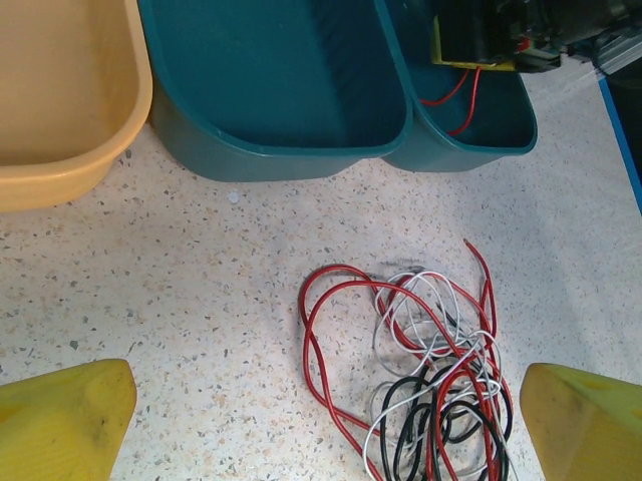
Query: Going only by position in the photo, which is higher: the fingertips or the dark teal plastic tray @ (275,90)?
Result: the dark teal plastic tray @ (275,90)
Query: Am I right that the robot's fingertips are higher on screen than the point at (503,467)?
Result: yes
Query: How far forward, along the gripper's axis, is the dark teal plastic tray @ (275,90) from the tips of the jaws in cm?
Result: 23.4 cm
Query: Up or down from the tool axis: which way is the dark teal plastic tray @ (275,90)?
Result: up
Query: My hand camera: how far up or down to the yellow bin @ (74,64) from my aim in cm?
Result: 6.2 cm up
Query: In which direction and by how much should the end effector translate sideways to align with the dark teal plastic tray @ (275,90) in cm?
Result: 3.9 cm left
